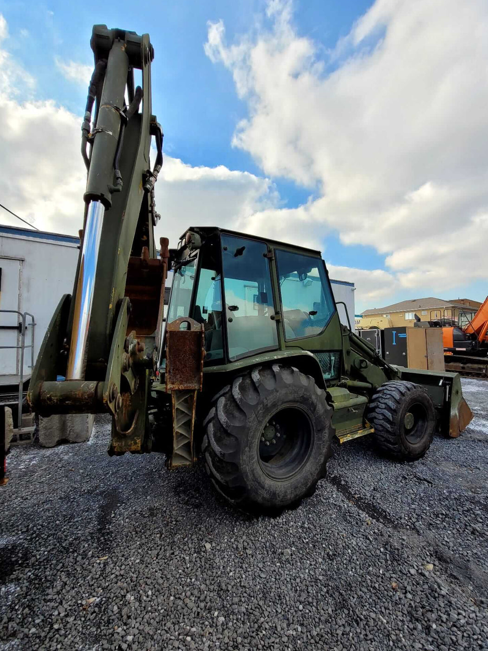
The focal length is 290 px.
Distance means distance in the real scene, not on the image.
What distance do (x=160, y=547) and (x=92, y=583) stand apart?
17.0 inches

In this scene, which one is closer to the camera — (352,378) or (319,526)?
(319,526)

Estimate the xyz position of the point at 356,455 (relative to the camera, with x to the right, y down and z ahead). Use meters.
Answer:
(1.38, 1.60, 3.51)

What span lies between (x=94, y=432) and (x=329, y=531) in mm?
3816

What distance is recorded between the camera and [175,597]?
5.32 ft

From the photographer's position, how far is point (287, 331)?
2944mm

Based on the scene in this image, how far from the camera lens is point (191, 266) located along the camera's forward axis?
3070mm

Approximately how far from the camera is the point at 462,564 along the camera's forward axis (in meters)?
1.86

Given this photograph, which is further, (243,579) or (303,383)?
(303,383)

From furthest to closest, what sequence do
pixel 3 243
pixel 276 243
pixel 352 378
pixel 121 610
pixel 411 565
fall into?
pixel 3 243 → pixel 352 378 → pixel 276 243 → pixel 411 565 → pixel 121 610

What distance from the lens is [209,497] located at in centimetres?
259

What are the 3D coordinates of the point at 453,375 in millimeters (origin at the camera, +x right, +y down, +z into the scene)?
(2934, 694, 3961)

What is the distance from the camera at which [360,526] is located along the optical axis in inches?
87.2

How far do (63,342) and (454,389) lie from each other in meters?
4.69

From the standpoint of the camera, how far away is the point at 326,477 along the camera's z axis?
118 inches

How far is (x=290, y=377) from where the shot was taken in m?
2.38

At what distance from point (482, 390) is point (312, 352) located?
8036 millimetres

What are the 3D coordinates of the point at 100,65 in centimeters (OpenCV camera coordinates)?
(-101, -185, 203)

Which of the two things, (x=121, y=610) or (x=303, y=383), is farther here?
(x=303, y=383)

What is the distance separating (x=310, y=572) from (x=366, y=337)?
1013 centimetres

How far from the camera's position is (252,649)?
4.46ft

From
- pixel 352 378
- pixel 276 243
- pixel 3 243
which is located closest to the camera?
pixel 276 243

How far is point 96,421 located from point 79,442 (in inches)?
48.7
